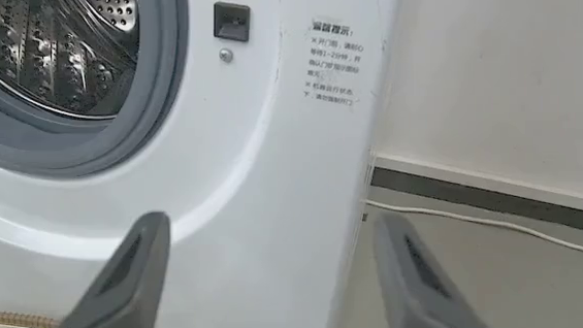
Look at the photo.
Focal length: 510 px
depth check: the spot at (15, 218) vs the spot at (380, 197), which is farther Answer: The spot at (380, 197)
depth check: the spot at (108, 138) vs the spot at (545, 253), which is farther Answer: The spot at (545, 253)
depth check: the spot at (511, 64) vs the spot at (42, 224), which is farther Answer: The spot at (511, 64)
